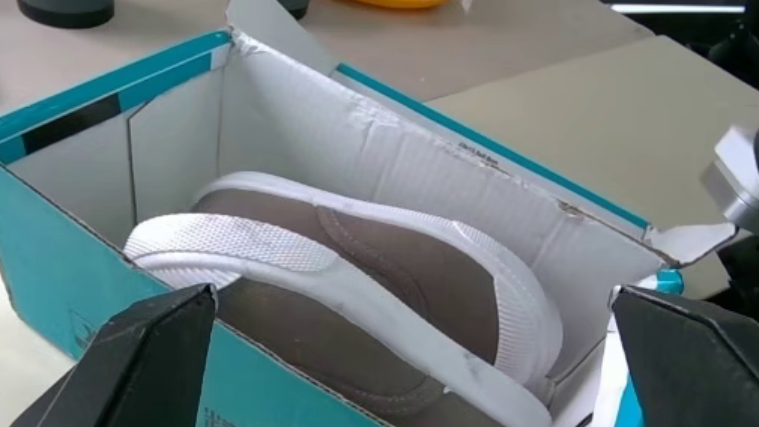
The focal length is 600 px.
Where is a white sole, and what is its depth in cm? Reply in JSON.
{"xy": [181, 248], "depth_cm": 17.4}
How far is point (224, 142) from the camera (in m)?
0.273
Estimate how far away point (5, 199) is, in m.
0.174
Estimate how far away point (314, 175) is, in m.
0.269
